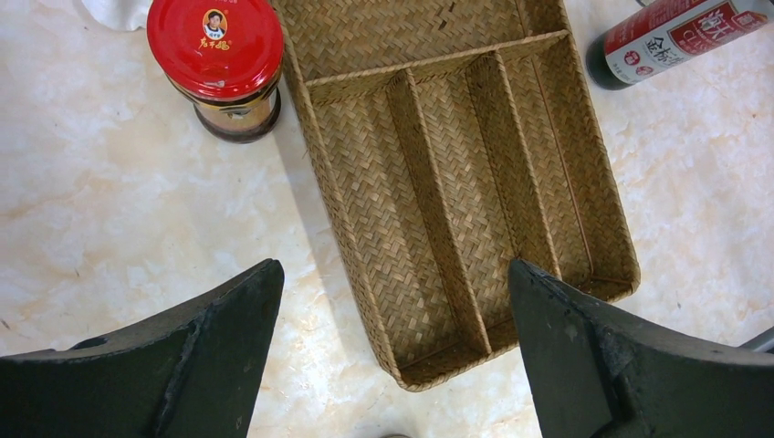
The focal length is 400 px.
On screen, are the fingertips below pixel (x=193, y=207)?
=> yes
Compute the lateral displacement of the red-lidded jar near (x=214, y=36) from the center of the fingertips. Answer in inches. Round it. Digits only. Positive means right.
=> -4
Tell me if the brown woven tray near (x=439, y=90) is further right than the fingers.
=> yes
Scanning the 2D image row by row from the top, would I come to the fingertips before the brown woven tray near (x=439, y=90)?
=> no
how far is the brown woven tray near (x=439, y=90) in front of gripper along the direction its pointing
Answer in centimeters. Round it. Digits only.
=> 26
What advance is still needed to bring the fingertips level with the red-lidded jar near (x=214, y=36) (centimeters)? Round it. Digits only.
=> 12
